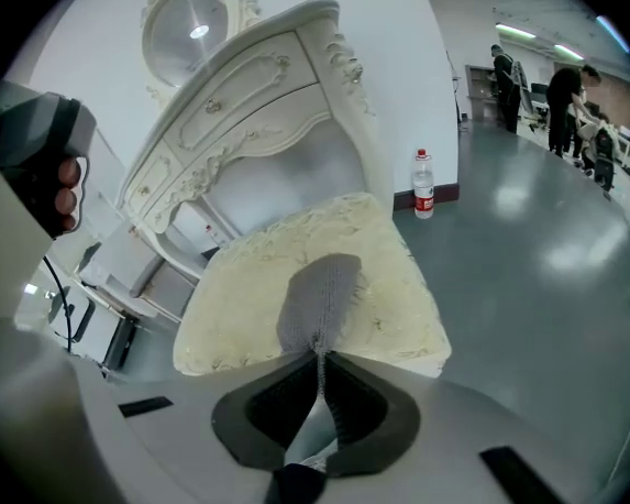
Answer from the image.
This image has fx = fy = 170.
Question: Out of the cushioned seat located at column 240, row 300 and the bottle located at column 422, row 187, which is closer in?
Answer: It looks like the cushioned seat is nearer.

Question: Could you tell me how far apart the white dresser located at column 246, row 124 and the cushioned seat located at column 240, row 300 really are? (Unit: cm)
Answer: It comes to 33.9 cm.

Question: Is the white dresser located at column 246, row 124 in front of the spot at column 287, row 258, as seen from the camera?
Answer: No.

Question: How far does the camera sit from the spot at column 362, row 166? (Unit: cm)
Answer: It's 33.1 cm away.

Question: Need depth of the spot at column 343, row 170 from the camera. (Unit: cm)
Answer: I'd estimate 74.6 cm.

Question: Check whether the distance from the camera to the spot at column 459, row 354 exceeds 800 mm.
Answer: No.

